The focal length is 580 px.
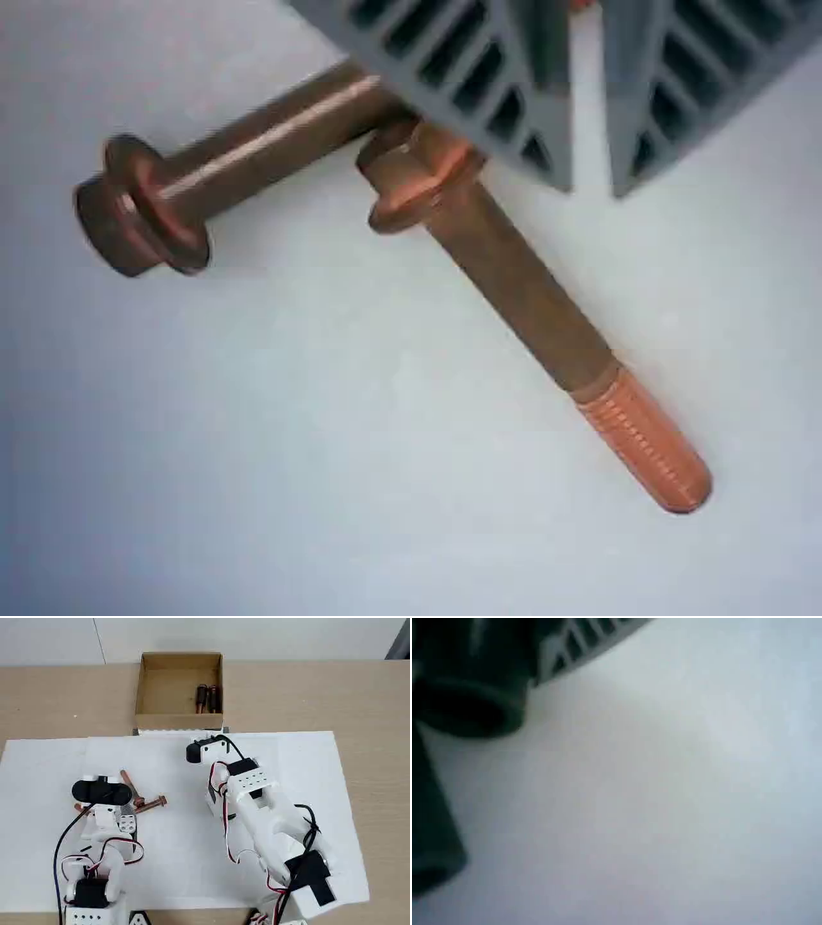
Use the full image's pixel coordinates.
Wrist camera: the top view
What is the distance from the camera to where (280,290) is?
0.682ft

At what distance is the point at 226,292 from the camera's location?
0.208 meters

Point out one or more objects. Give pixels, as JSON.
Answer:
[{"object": "bolt", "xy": [514, 281]}]

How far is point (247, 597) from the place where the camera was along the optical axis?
0.166 meters

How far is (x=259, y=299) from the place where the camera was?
0.208m

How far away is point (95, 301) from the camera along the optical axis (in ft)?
0.678
